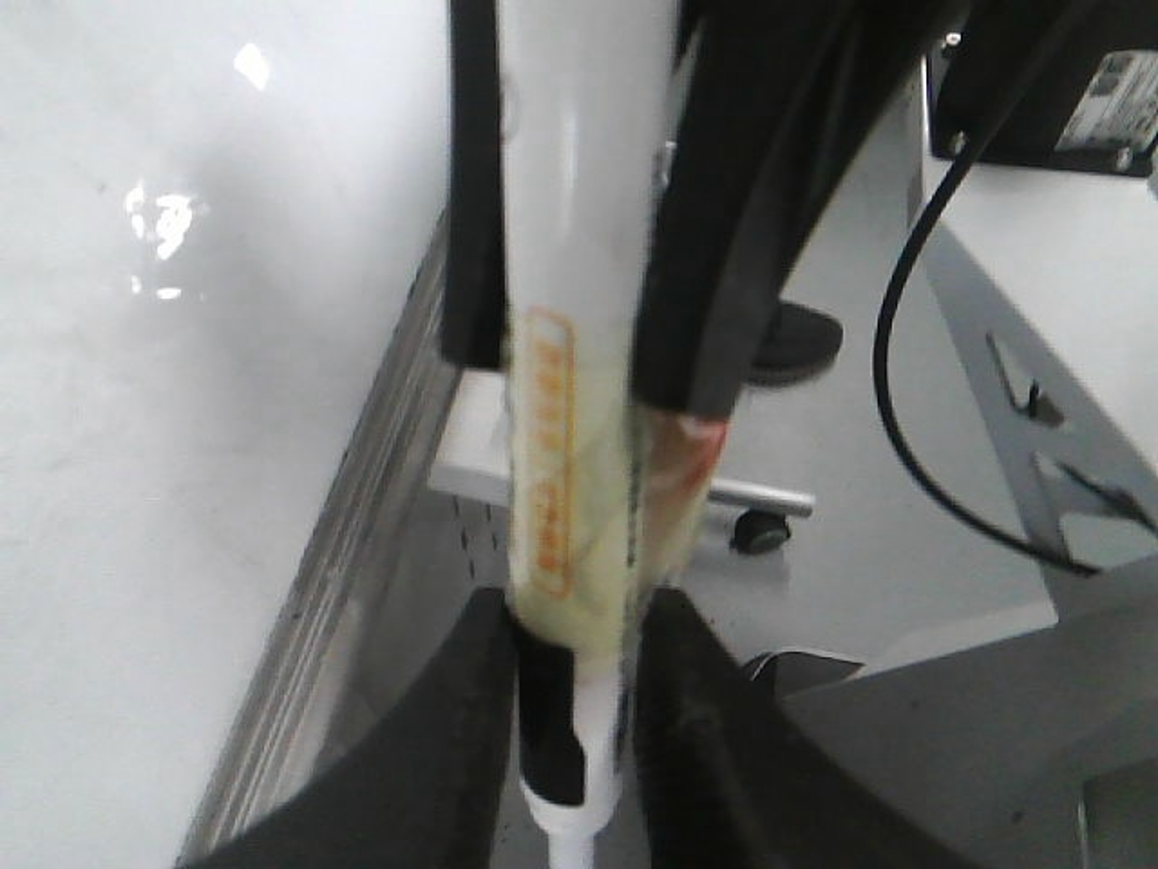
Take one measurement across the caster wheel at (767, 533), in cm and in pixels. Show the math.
True size ≈ 7.2 cm
Edges: (733, 533), (789, 533)
Apparent size = 789 - 733 = 56 px
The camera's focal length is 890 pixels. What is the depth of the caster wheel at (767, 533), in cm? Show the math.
Depth = focal length * true size / apparent size = 890 * 7.2 / 56 = 114.4 cm
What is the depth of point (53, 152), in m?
0.17
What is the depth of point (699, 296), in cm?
9.1
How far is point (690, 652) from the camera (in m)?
0.10
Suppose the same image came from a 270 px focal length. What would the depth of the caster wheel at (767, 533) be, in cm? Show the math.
Depth = focal length * true size / apparent size = 270 * 7.2 / 56 = 34.7 cm
